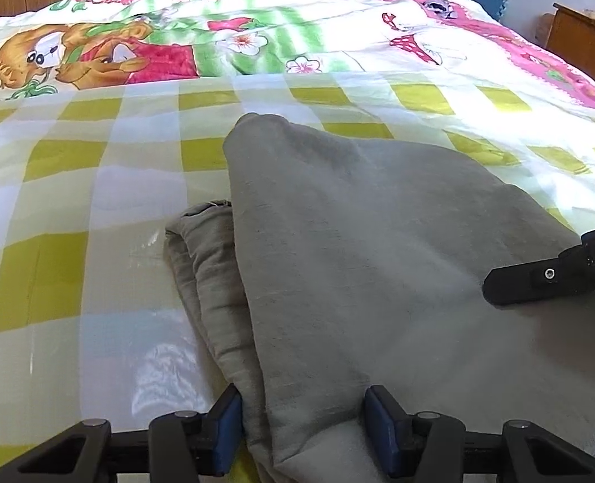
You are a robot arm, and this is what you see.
Which of the spot at pixel (499, 164) or the spot at pixel (165, 280) is the shorter distance from the camera? the spot at pixel (165, 280)
Camera distance of the spot at pixel (362, 298) (centimetres)? 15.4 cm
Report the depth value at the spot at pixel (28, 402). Give it in centimetres. 13.8 cm
Checking: how far is the spot at pixel (117, 454) from my camera right now (centimetres)? 8.1 cm
Estimate the camera's range to the spot at pixel (52, 41). Give it in centimetres. 49.8 cm
Please report the distance between the lens and the spot at pixel (36, 29). Give it in centimetres. 52.5 cm
What is the Euclidean distance between the spot at pixel (499, 164) and the spot at pixel (117, 454) (centimetres)? 34.6 cm
